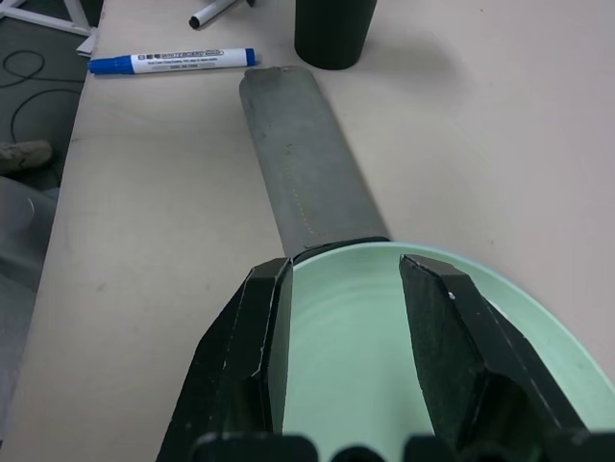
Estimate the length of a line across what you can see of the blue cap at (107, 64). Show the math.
Real size ≈ 2.9 cm
Opposite edges: (87, 64), (131, 64)
Size in pixels = 131 − 87 = 44 px
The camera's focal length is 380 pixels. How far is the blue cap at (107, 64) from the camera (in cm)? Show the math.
Distance = focal length × real size / size in pixels = 380 × 2.9 / 44 = 25.0 cm
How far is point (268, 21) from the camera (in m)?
0.31
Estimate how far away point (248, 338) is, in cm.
6.7
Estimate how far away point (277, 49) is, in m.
0.29
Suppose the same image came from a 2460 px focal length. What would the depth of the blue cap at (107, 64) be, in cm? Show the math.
Distance = focal length × real size / size in pixels = 2460 × 2.9 / 44 = 162.1 cm
